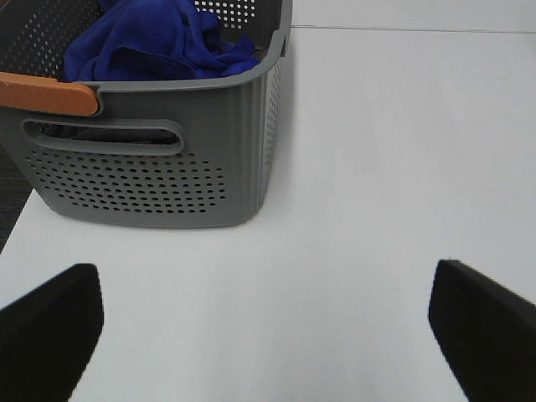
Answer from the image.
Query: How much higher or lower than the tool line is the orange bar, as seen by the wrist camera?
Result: 1.2 in up
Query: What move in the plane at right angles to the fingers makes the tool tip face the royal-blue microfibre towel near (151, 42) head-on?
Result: 5.1 in left / 2.1 in up
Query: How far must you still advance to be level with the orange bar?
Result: roughly 7.0 in
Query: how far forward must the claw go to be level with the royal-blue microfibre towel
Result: roughly 16.2 in
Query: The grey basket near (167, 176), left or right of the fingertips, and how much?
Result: 3.2 in left
